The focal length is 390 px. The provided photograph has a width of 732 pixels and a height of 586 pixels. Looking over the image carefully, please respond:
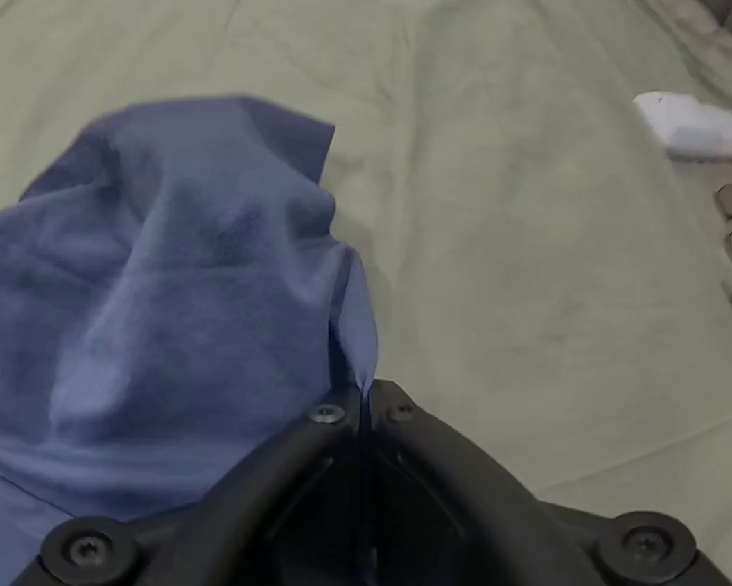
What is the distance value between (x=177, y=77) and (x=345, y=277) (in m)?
0.148

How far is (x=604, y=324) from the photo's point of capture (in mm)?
145

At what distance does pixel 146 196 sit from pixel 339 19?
16.6 centimetres

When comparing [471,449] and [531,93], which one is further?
[531,93]

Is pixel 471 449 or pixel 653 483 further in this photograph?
pixel 653 483

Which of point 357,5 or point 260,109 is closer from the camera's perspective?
point 260,109

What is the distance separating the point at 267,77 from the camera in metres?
0.176

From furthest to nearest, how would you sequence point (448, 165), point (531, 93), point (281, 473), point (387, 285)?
point (531, 93)
point (448, 165)
point (387, 285)
point (281, 473)

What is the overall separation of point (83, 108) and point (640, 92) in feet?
1.161

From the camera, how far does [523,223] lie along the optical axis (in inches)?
6.23

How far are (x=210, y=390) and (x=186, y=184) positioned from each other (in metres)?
0.066

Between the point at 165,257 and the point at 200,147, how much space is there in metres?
0.042

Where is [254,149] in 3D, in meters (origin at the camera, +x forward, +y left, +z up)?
(0.130, 0.040, 0.050)

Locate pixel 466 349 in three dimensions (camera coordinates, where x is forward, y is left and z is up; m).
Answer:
(0.137, -0.035, -0.021)

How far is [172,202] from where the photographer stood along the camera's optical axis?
0.383 feet

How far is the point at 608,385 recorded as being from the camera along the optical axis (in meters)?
0.136

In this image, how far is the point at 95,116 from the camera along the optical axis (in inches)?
6.21

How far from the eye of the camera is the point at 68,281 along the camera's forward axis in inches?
4.79

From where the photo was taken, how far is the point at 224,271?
0.121 m

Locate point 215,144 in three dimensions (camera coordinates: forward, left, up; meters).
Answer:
(0.127, 0.054, 0.051)

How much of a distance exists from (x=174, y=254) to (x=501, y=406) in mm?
121

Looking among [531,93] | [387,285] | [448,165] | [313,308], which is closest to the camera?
[313,308]

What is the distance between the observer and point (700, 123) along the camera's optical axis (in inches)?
7.17
